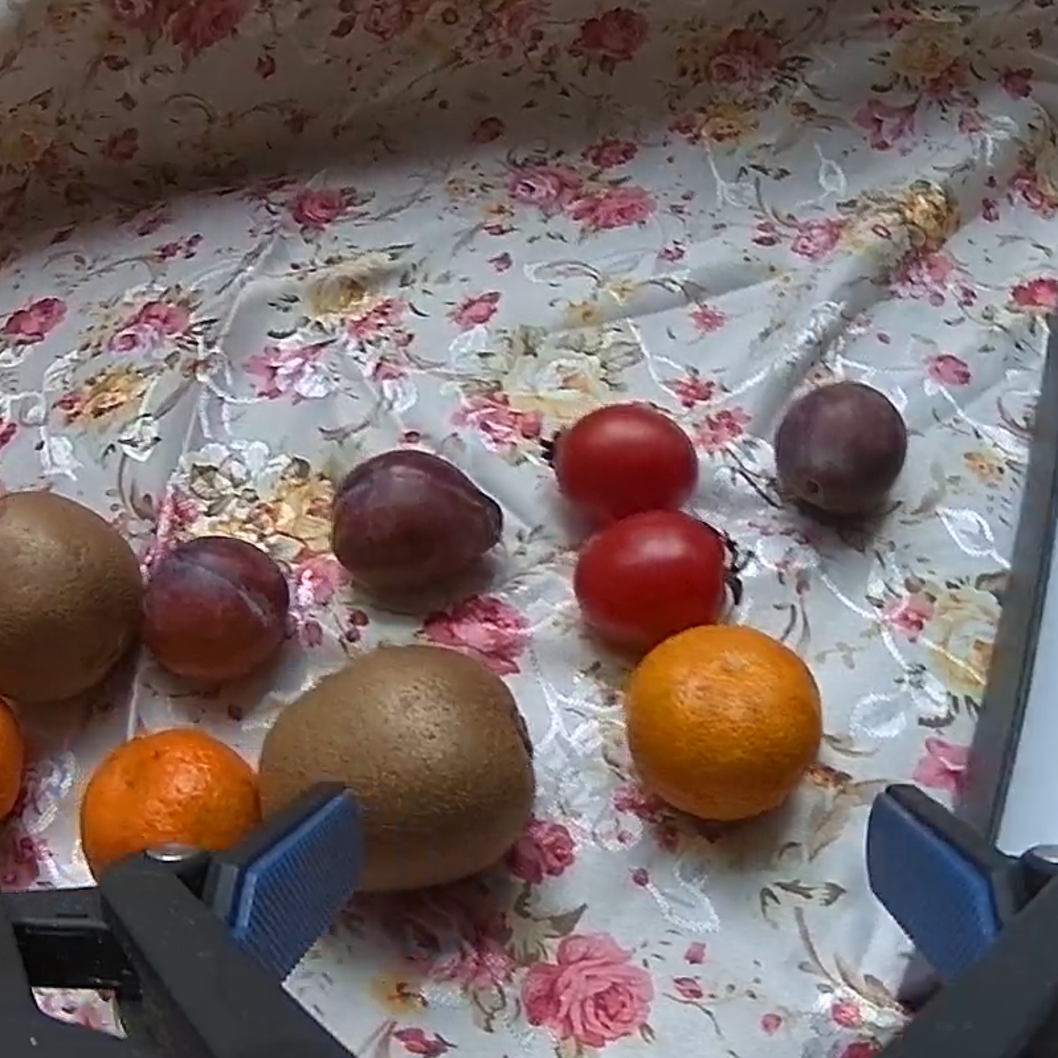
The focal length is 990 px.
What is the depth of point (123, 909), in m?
0.08
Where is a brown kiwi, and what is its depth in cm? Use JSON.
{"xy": [420, 731], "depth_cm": 18.1}
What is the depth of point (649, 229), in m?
0.33
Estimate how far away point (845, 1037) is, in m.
0.19
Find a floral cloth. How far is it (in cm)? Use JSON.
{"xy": [184, 121], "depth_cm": 32.9}
